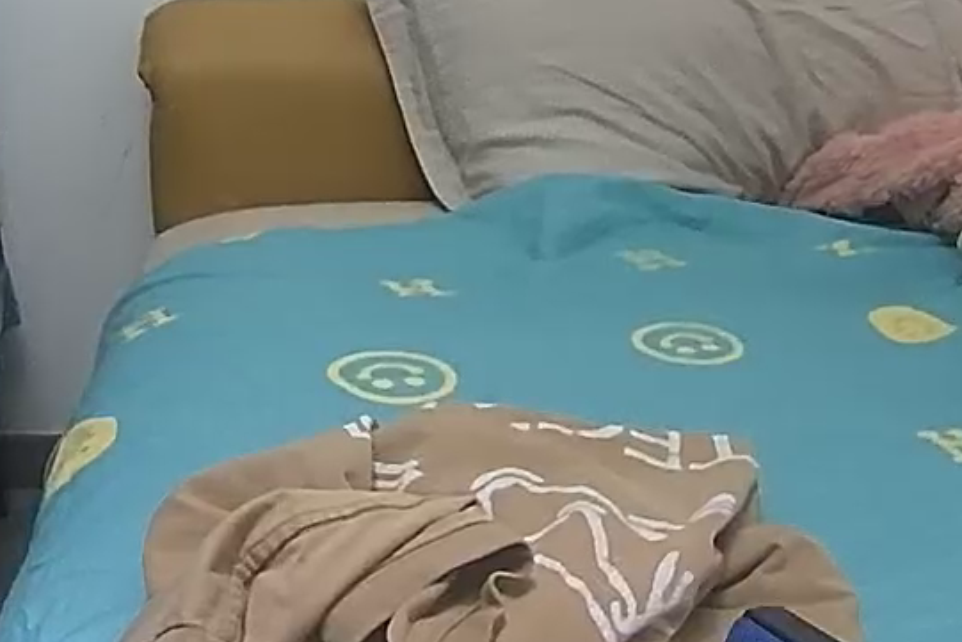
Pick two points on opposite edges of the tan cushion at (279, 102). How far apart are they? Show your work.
Real size ≈ 23.8 cm
Edges: (151, 117), (391, 90)
Size in pixels = √((391 − 151)² + (117 − 90)²) = 242 px
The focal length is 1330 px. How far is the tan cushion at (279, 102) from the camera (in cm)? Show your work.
Distance from the camera = focal length × real size ÷ size in pixels = 1330 × 23.8 ÷ 242 = 130.8 cm
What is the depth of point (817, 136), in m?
1.210
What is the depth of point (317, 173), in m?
1.275
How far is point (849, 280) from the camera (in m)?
1.011
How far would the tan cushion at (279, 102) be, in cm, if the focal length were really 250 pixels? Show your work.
Distance from the camera = focal length × real size ÷ size in pixels = 250 × 23.8 ÷ 242 = 24.6 cm
